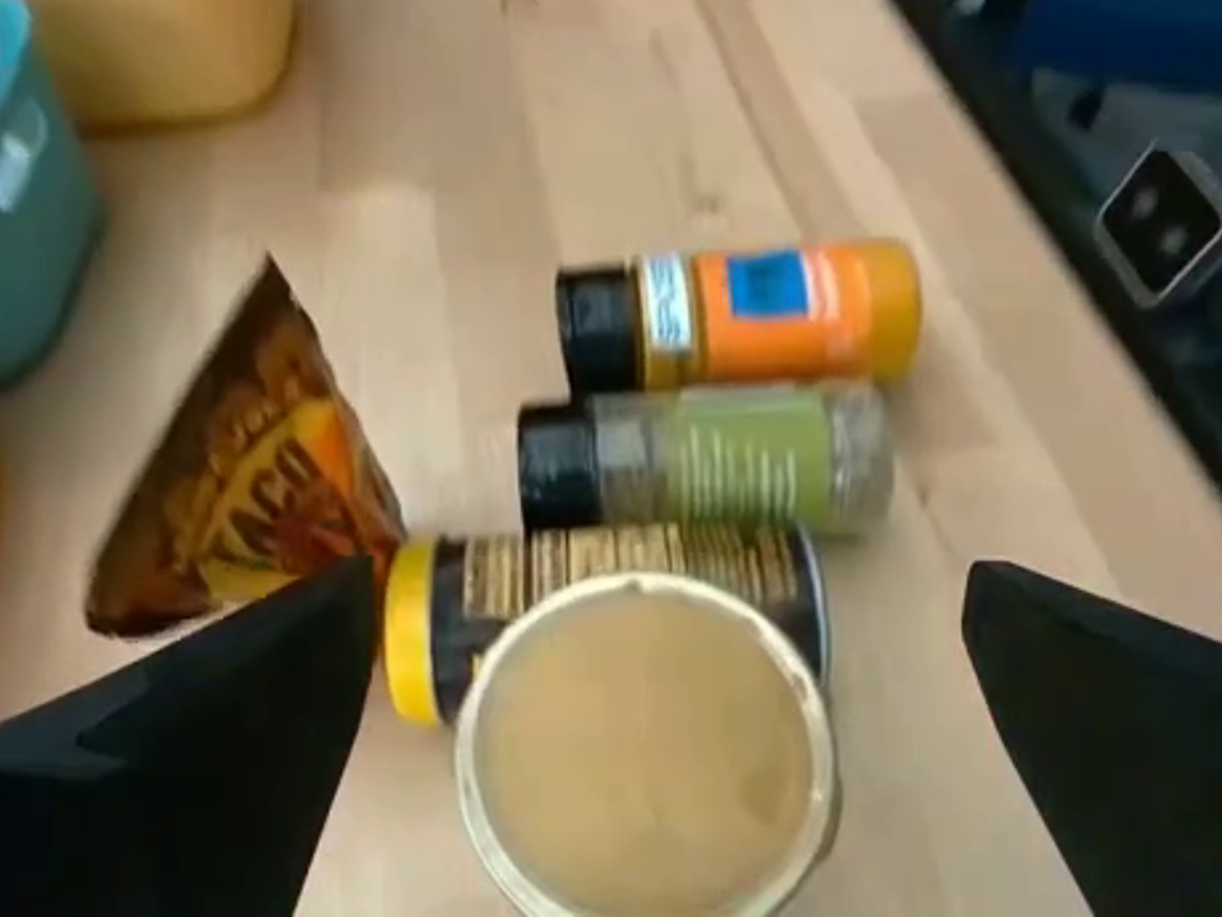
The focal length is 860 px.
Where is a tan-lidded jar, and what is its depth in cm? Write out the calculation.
Location: (649, 788)
Edge pixels: (458, 745), (832, 745)
Size in the image = 832 - 458 = 374 px
True size ≈ 5.8 cm
Distance = focal length * true size / size in the image = 860 * 5.8 / 374 = 13.3 cm
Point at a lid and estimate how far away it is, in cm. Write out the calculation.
Location: (596, 288)
Edge pixels: (558, 333), (637, 325)
Size in the image = sqrt((637 - 558)^2 + (333 - 325)^2) = 79 px
True size ≈ 2.5 cm
Distance = focal length * true size / size in the image = 860 * 2.5 / 79 = 27.2 cm
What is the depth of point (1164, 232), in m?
0.293
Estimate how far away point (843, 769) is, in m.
0.234
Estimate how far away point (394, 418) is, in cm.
30.3
